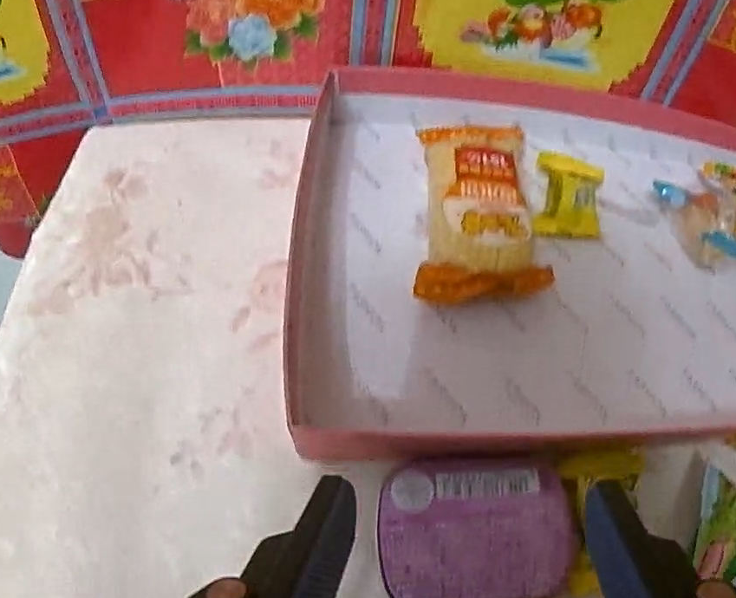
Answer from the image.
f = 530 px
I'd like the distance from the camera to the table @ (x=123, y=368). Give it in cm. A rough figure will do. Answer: 18 cm
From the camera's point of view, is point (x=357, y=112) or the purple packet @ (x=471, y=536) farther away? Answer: point (x=357, y=112)
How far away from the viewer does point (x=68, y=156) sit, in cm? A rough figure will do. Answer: 28 cm
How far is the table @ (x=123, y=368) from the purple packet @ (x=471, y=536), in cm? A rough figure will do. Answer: 14 cm
